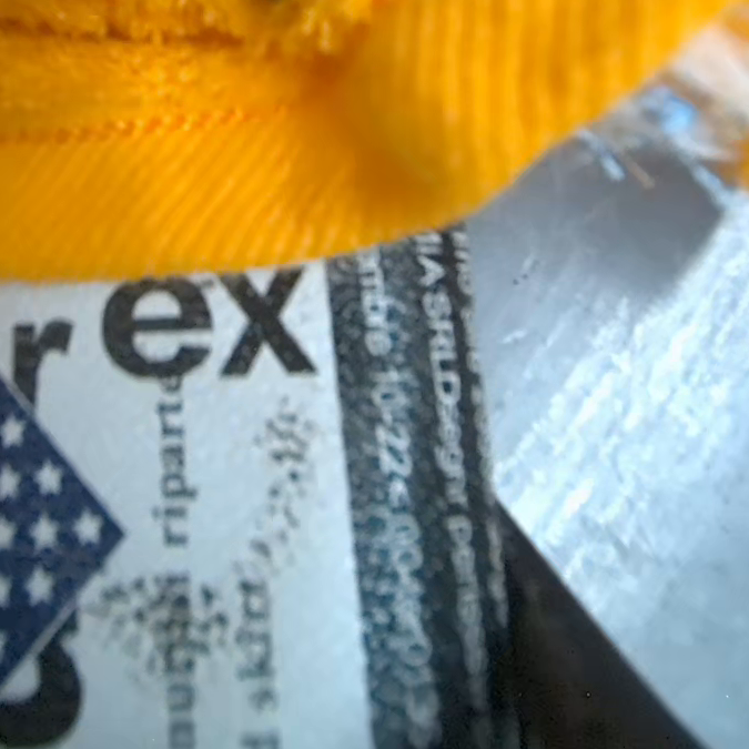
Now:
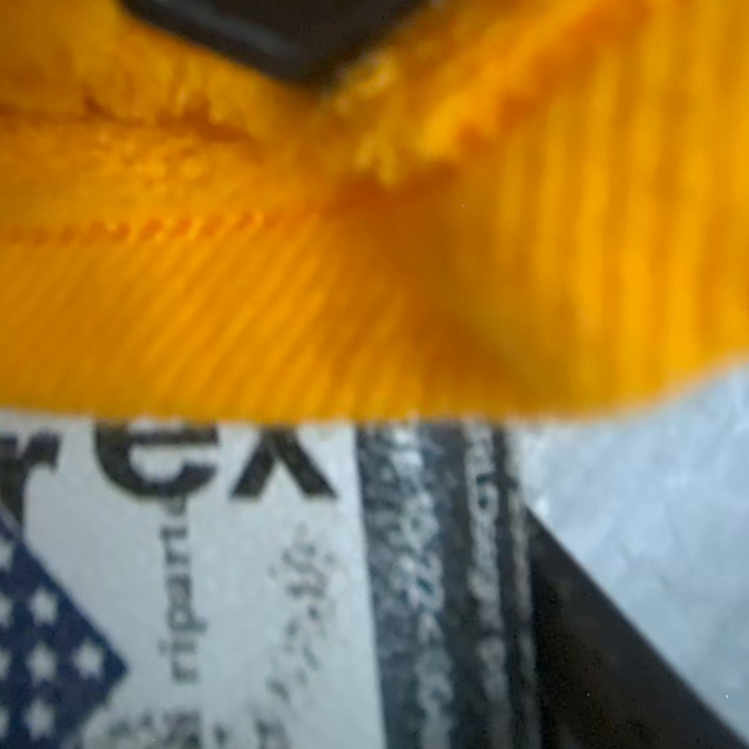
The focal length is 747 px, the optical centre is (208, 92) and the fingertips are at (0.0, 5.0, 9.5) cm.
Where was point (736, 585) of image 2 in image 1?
[682, 548]
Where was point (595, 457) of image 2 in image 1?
[548, 429]
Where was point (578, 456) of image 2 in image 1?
[533, 427]
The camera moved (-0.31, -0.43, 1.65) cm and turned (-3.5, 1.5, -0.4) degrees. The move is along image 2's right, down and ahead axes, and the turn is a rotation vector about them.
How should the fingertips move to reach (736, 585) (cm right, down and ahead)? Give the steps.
Match in image 1: (682, 548)
Lens distortion: small
Without the rotation = (682, 548) rotated by (3.5, -1.5, 0.4) degrees = (637, 484)
Parallax in y = 484 − 585 = -101 px
Pixels from centre = 484 − 92 = 392 px
Depth = (focal length × move down − pixels from centre × move ahead) / parallax = (747 × (-0.43) − 392 × 1.65) / (-101) = (-321.21 − 646.8) / (-101) = -968.01 / (-101) = 9.6 cm
Right of the camera ≈ 6.8 cm
Down from the camera ≈ 5.9 cm
From the fingertips = (right, down, depth) − fingertips = (6.8, 5.9, 9.6) − (0.0, 5.0, 9.5) = (6.8, 0.9, 0.1) cm
If I closed now, would that point be between the fingertips? no
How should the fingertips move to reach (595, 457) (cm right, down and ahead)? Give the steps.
Match in image 1: (548, 429)
Lens distortion: small
Without the rotation = (548, 429) rotated by (3.5, -1.5, 0.4) degrees = (514, 374)
Parallax in y = 374 − 457 = -83 px
Pixels from centre = 374 − 92 = 282 px
Depth = (focal length × move down − pixels from centre × move ahead) / parallax = (747 × (-0.43) − 282 × 1.65) / (-83) = (-321.21 − 465.3) / (-83) = -786.51 / (-83) = 9.5 cm
Right of the camera ≈ 4.9 cm
Down from the camera ≈ 4.3 cm
From the fingertips = (right, down, depth) − fingertips = (4.9, 4.3, 9.5) − (0.0, 5.0, 9.5) = (4.9, -0.7, 0.0) cm
If I closed now, would that point be between the fingertips? maybe
